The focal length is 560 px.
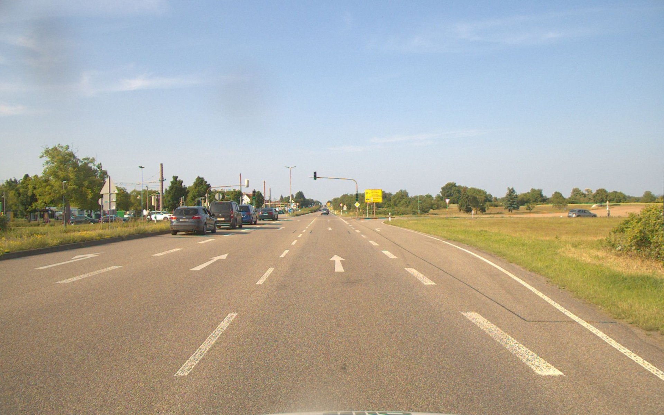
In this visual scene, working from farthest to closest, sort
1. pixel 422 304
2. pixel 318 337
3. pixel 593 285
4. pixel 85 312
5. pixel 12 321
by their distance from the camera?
pixel 593 285, pixel 422 304, pixel 85 312, pixel 12 321, pixel 318 337

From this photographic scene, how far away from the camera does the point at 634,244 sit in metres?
17.4

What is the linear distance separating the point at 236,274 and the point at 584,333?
7778mm

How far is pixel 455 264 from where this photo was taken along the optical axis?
14874 millimetres

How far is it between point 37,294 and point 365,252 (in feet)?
36.4

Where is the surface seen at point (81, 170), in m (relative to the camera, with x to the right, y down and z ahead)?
(-28.83, -3.62, 62.79)

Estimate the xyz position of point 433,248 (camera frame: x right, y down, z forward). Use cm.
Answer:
(362, 159, 2099)

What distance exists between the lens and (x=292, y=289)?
10.3 meters

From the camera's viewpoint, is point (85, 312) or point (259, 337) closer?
point (259, 337)

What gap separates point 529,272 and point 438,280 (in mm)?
3232

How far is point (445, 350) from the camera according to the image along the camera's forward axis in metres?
6.01

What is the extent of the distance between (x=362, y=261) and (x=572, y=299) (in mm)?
7015

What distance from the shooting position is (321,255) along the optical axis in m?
17.5

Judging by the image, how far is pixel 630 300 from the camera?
357 inches

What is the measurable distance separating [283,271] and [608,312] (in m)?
6.99

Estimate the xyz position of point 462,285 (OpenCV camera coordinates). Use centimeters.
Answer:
(244, 151, 1088)

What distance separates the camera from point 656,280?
10417 mm

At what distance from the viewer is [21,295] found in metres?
9.30

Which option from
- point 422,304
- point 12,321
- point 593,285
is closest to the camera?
point 12,321

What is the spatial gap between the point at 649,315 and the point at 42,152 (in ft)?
216

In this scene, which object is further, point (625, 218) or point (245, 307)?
point (625, 218)

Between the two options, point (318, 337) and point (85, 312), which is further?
point (85, 312)

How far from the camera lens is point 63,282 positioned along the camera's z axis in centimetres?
1091
